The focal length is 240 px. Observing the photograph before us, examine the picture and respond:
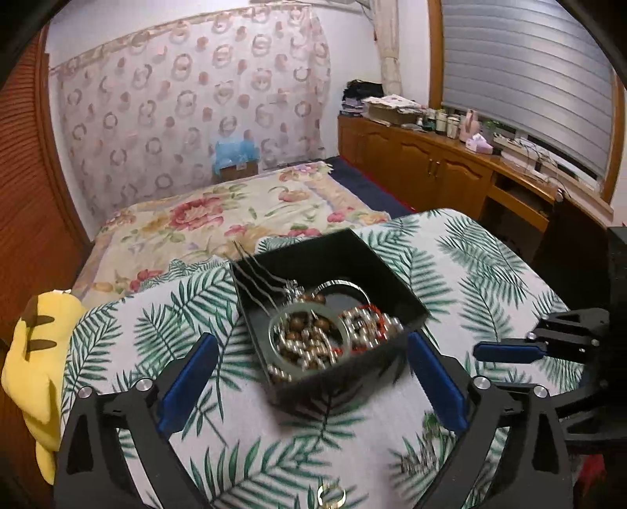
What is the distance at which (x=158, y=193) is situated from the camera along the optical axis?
1.631 meters

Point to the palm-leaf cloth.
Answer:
(470, 259)

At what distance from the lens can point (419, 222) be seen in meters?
0.358

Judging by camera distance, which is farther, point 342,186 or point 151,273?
point 342,186

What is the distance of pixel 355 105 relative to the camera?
1.735 meters

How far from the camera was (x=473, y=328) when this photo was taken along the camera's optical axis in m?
0.212

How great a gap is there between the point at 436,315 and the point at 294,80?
81.87 inches

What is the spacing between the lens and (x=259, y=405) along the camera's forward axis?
16.8 centimetres

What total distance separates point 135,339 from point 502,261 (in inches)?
19.96

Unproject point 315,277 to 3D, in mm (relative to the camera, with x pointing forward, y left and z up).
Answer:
(256, -2, -12)

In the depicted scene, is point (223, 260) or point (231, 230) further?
point (231, 230)

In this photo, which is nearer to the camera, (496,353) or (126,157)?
(496,353)

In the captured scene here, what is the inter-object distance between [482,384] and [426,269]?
0.236 metres

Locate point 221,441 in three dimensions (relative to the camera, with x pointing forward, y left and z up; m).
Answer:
(0.142, 0.072, -0.137)

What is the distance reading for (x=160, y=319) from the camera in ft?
0.752

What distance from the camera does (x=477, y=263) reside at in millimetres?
288

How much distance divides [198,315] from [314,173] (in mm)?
1192

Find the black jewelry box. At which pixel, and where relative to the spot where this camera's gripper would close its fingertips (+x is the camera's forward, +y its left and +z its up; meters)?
(327, 257), offset (0.121, -0.014, 0.044)

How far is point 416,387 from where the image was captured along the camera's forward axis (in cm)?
17.5
